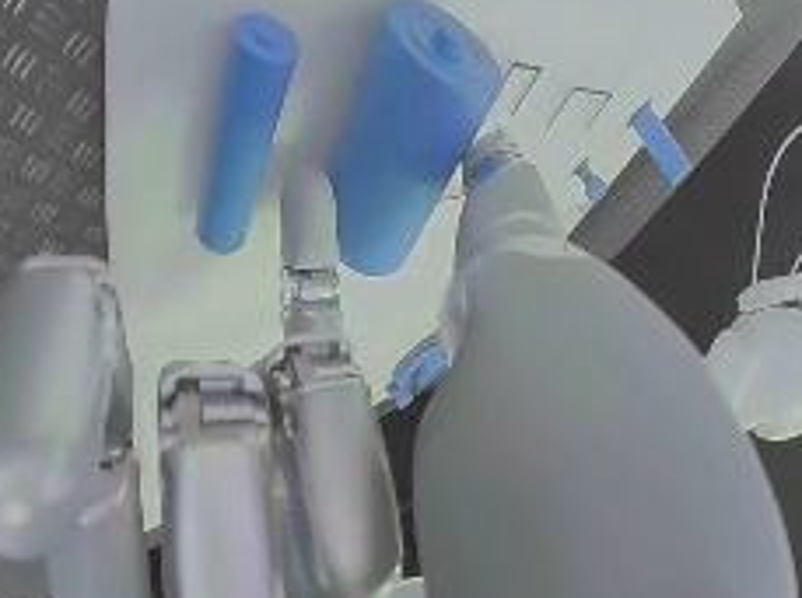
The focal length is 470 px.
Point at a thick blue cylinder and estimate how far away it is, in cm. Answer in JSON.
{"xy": [411, 134], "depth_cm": 11.0}
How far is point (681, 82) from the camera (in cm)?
29.7
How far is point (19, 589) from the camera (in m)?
0.234
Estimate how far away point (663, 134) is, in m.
0.248
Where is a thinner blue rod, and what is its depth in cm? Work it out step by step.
Position in the image: (243, 124)
Edges: (213, 248), (270, 17)
Span in pixels = √((270 - 213)² + (248 - 17)²) = 238 px
Actual span ≈ 4.9 cm
Depth = focal length × actual span / span in pixels = 470 × 4.9 / 238 = 9.7 cm
